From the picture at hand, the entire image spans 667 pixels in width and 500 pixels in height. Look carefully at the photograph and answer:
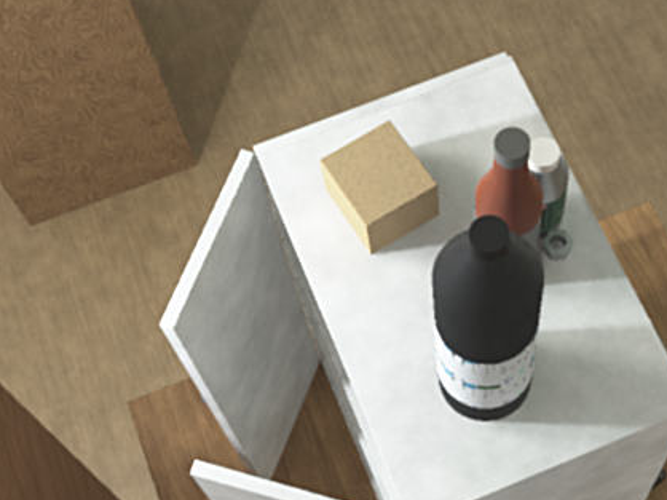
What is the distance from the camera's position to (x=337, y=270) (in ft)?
4.150

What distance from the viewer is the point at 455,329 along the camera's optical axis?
1000 millimetres

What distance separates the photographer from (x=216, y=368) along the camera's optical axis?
142.4 cm

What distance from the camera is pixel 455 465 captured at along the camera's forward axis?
1.170 metres

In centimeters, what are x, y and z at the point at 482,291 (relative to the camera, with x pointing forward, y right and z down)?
(95.3, 11.1, 3.1)

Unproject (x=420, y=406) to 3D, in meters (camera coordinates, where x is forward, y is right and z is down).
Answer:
(1.197, 0.081, 0.147)

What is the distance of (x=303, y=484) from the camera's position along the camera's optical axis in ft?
5.947

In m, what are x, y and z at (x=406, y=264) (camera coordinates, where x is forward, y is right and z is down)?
(1.261, 0.071, 0.014)

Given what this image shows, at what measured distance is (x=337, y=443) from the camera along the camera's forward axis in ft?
6.016

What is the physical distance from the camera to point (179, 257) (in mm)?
2958

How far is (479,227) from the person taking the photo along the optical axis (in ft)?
3.037

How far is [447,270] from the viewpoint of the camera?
974 mm
